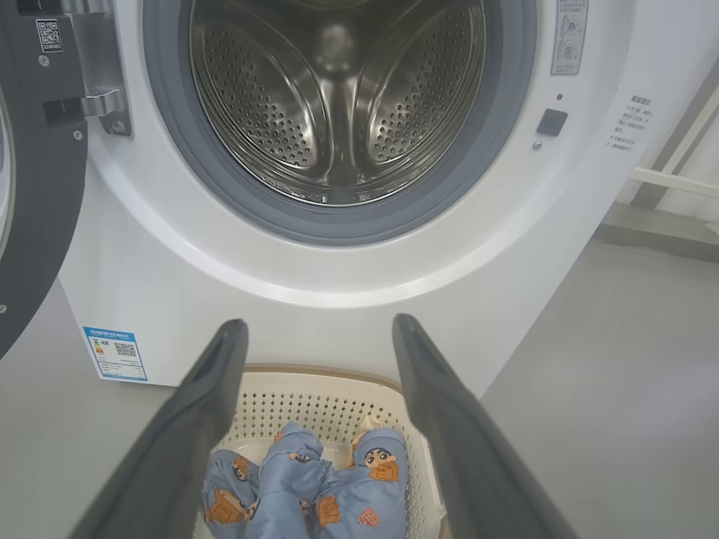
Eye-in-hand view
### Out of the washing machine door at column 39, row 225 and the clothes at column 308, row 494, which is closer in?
The washing machine door.

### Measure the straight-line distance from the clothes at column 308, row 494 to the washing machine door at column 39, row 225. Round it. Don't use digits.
Thirty-seven centimetres.

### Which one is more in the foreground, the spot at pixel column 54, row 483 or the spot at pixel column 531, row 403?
The spot at pixel column 54, row 483.

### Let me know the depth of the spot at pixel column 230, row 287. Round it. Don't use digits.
Forty-two centimetres.

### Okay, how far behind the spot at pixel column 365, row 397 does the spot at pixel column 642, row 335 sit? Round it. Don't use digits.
Forty-two centimetres.

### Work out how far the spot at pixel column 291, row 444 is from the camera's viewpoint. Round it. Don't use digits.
Forty-two centimetres.

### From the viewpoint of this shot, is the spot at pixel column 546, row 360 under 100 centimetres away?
Yes.

